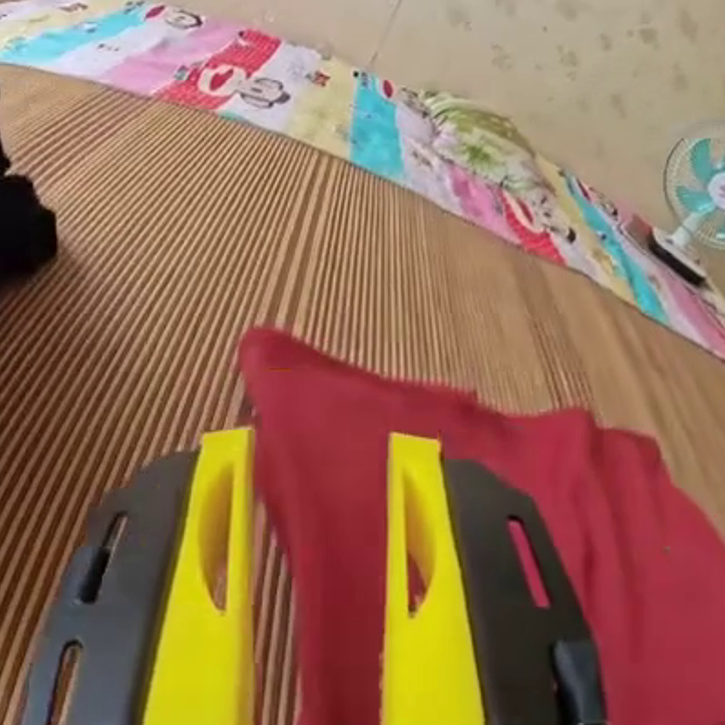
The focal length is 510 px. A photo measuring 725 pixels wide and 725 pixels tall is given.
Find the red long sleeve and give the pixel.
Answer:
(612, 572)

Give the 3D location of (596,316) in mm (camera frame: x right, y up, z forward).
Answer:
(395, 87, 828)

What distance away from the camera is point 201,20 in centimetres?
128.6

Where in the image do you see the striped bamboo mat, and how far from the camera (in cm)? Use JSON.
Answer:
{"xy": [173, 286], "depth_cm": 43.3}

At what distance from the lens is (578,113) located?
1.458 m

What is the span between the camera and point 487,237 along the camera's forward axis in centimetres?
86.9

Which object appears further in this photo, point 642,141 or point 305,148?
point 642,141

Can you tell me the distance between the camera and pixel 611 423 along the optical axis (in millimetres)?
596

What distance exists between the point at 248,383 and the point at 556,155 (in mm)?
1527

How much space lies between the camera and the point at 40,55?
0.759 metres

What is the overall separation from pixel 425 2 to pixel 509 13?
239 mm

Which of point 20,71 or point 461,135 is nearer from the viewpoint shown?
point 20,71

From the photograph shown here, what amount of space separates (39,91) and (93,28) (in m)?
0.509

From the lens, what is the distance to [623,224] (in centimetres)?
147.2

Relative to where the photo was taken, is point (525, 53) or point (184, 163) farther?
point (525, 53)

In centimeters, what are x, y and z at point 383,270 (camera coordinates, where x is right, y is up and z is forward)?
(2.5, 11.0, 61.3)

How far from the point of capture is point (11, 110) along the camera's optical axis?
57.5cm

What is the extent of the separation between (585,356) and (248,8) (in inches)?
53.92

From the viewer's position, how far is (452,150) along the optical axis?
1.185 meters
